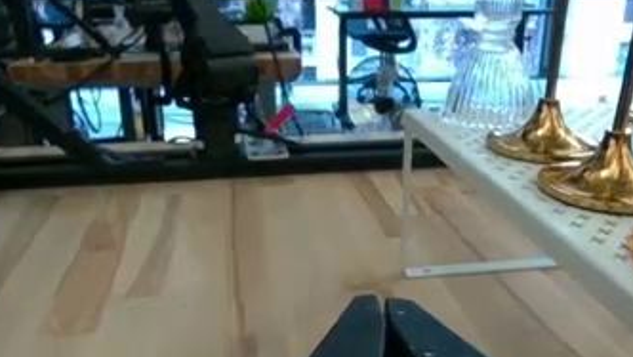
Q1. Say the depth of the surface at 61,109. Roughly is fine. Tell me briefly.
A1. Approximately 30 inches.

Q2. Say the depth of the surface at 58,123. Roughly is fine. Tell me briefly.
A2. Approximately 29 inches.

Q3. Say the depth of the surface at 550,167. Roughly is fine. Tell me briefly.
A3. Approximately 12 inches.

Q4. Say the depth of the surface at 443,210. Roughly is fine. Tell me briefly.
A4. Approximately 25 inches.

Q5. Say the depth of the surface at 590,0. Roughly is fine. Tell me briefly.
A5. Approximately 144 inches.

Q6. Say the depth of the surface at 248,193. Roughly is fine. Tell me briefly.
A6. Approximately 28 inches.

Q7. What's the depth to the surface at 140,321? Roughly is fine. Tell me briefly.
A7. Close to 17 inches.

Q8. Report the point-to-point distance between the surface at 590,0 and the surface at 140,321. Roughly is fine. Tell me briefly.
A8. Just about 151 inches.

